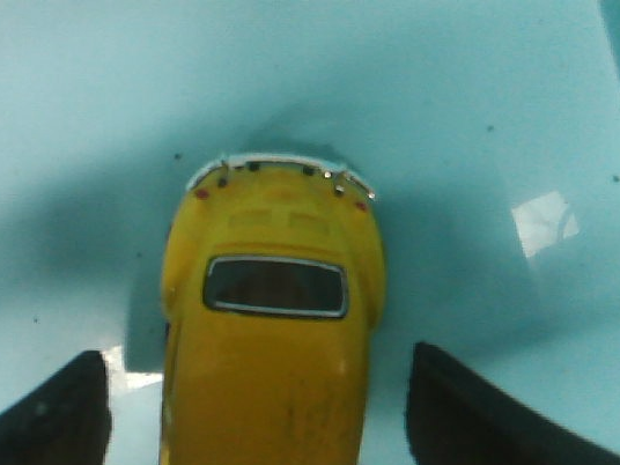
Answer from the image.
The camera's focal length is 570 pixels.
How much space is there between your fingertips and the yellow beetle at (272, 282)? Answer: 30 mm
